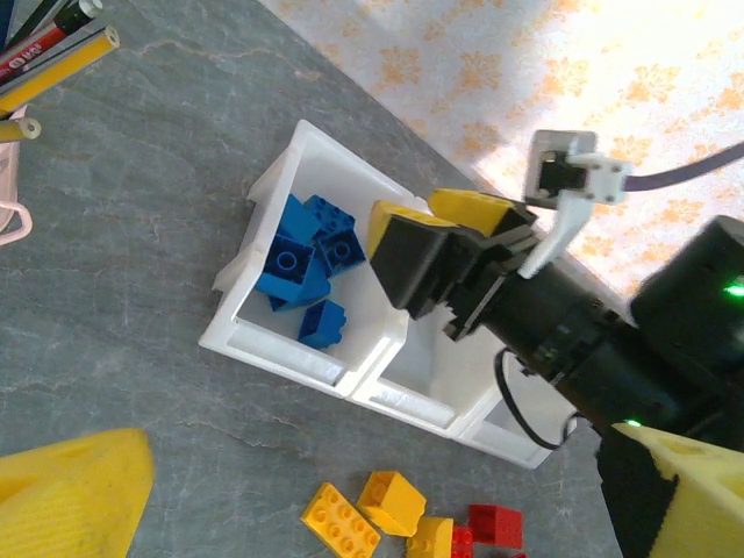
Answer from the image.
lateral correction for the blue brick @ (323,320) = left
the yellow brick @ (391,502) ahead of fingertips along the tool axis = 17.1 cm
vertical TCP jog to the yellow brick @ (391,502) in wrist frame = 23.4 cm down
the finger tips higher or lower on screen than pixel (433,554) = higher
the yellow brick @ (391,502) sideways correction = 1.5 cm right
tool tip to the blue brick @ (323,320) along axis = 24.3 cm
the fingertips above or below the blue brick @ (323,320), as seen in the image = below
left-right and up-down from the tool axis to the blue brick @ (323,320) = 3.9 cm left, then 11.4 cm down
